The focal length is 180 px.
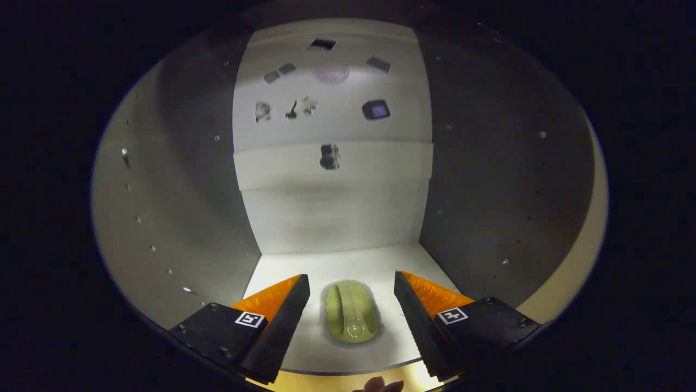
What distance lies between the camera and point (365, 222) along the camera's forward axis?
0.308 meters

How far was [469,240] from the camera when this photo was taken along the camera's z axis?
0.205 m

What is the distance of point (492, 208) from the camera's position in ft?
0.530

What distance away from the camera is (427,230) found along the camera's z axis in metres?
0.316

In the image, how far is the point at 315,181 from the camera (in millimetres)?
268

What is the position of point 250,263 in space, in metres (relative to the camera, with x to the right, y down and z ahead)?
(-0.175, 0.119, 0.257)

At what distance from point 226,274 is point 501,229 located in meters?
0.353

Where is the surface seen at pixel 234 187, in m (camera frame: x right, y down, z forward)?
(-0.186, -0.029, 0.237)

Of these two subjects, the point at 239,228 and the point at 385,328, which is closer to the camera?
the point at 385,328

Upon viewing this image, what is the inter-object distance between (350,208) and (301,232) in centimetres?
9.9

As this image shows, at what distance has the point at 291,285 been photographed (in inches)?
4.69

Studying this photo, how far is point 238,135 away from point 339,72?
197 mm

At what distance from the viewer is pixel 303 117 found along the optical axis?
9.08 inches

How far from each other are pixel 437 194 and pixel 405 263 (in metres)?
0.145

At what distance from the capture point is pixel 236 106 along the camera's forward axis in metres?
0.200

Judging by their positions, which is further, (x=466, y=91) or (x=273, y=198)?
(x=273, y=198)

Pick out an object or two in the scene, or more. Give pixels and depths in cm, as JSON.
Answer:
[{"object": "white floor panel", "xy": [337, 261], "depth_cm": 29.0}, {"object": "cabinet", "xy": [337, 218], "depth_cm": 29.6}]

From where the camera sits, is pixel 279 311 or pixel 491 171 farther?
pixel 491 171
